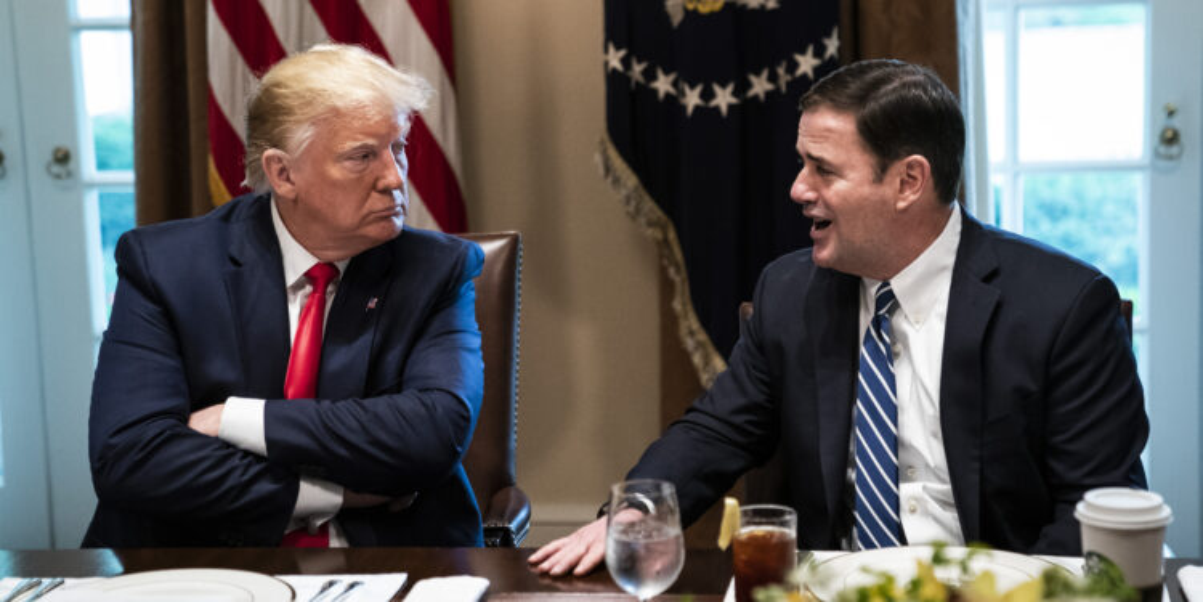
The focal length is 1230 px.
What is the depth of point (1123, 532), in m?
1.112
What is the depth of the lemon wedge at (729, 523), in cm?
124.0
